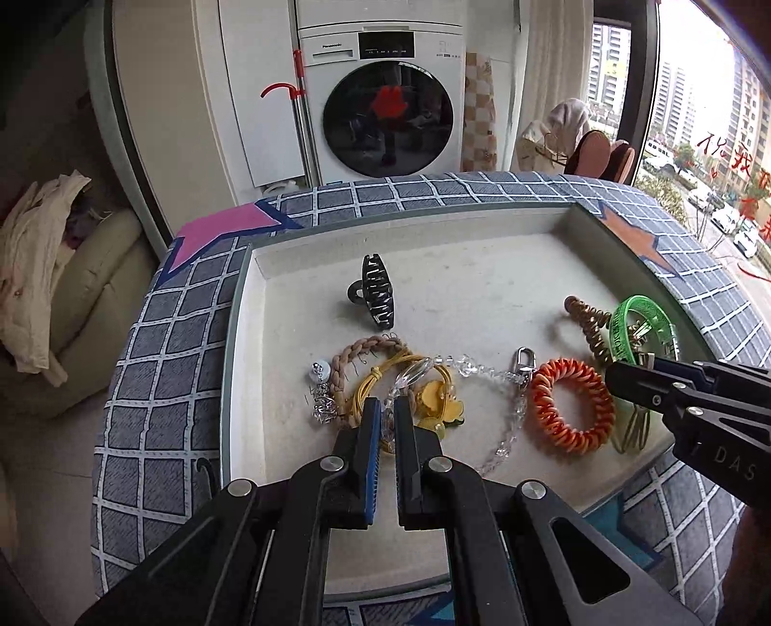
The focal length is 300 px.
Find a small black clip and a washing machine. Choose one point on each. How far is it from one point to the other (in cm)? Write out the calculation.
Small black clip: pixel (376, 288), depth ≈ 16.7 cm
Washing machine: pixel (384, 85), depth ≈ 78.5 cm
Offset in the image plane ≈ 83.1 cm
Depth offset = 78.5 - 16.7 = 61.8 cm
Distance = √(offset in the image plane² + depth offset²) = √(83.1² + 61.8²) = 103.6 cm
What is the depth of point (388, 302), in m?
0.17
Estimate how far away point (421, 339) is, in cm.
17.0
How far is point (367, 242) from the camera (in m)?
0.21
